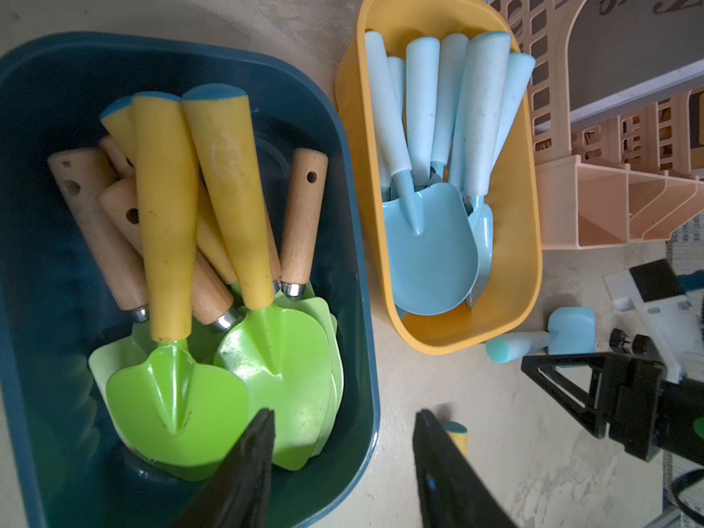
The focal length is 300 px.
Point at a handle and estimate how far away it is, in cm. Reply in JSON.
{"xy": [216, 105], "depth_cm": 11.2}
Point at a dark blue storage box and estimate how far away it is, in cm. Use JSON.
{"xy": [40, 97], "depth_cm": 13.1}
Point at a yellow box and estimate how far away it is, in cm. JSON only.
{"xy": [404, 20], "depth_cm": 21.1}
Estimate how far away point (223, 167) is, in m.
0.12
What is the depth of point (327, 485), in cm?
17.7
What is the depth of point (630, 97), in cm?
22.8
